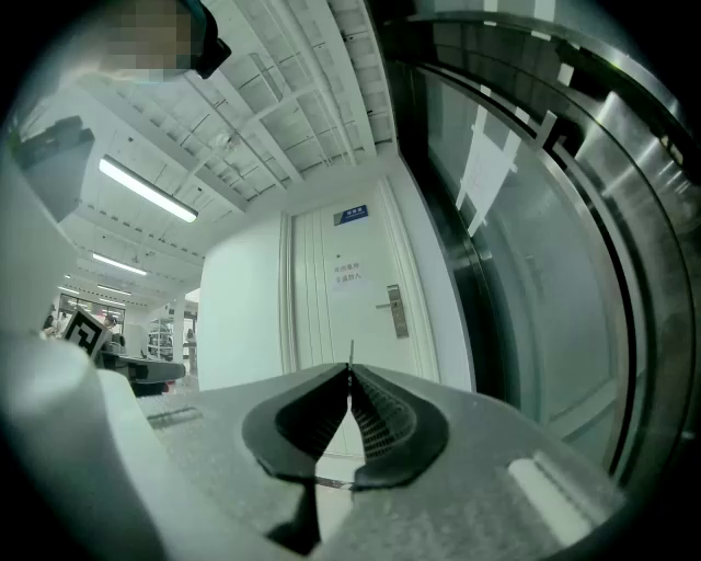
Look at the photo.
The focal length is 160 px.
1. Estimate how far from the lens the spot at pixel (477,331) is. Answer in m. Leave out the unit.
0.69
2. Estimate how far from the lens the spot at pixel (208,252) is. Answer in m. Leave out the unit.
1.97
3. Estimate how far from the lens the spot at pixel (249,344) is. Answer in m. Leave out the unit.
1.24
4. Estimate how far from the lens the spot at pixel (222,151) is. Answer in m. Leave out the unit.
1.21
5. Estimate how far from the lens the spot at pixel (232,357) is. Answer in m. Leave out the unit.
1.27
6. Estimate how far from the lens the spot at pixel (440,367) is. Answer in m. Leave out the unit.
0.75
